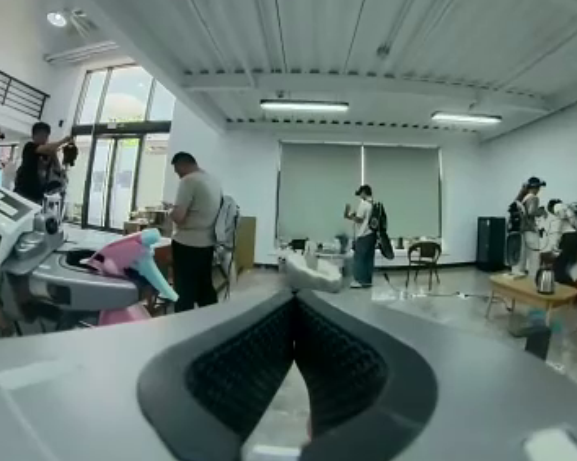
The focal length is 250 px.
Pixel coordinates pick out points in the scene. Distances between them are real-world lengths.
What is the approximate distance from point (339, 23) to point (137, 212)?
16.713ft

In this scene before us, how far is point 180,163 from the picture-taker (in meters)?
2.010

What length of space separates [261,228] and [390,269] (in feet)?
8.663

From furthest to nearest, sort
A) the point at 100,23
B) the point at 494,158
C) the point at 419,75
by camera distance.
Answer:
the point at 494,158
the point at 419,75
the point at 100,23

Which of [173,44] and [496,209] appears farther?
[496,209]

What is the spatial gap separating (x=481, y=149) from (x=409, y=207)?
2.139 meters

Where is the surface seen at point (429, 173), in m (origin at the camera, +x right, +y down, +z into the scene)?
(2.954, -1.096, 4.599)

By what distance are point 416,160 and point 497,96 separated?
2192 millimetres

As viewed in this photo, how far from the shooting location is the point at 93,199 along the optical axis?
17.572 ft

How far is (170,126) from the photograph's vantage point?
497.9 centimetres

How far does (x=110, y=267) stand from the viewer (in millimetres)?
236

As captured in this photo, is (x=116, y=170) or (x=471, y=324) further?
(x=116, y=170)

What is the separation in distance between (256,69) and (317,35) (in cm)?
96.6

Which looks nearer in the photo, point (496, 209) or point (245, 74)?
point (245, 74)

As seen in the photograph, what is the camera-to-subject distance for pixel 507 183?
367.7cm

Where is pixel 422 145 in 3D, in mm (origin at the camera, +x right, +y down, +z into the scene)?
(2786, -1654, 4444)

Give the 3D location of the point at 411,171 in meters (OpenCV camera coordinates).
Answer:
(2.544, -1.135, 4.626)

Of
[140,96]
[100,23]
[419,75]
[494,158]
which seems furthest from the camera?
[140,96]

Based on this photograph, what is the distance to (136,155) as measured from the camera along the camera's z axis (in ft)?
16.975

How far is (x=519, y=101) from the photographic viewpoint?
2.418 metres

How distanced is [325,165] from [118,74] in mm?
5913

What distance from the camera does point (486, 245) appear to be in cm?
405.2

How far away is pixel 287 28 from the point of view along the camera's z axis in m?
1.827
